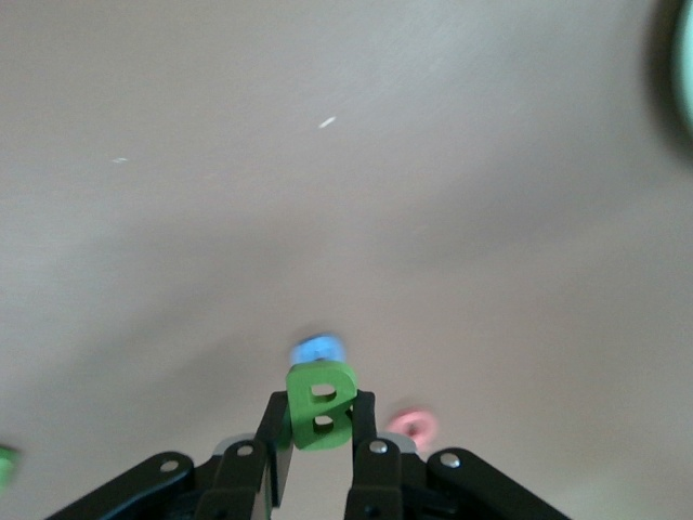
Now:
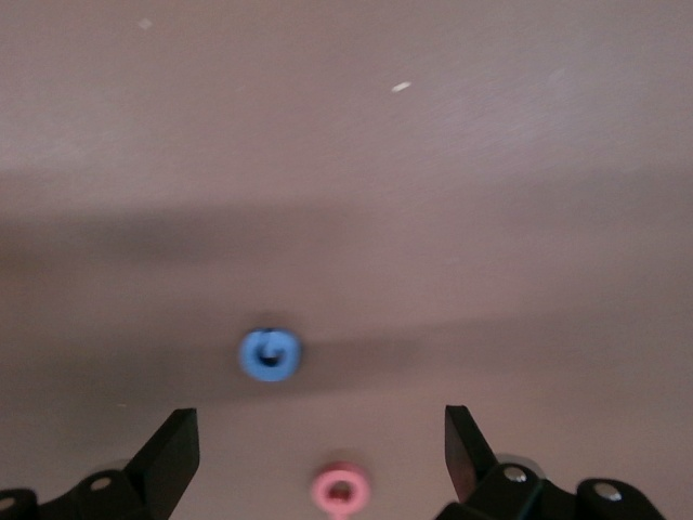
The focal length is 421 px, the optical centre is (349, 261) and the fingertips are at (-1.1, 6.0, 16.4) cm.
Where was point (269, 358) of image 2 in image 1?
[321, 358]
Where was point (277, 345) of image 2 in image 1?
[324, 345]
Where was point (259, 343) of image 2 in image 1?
[309, 351]
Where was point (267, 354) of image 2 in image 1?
[322, 355]
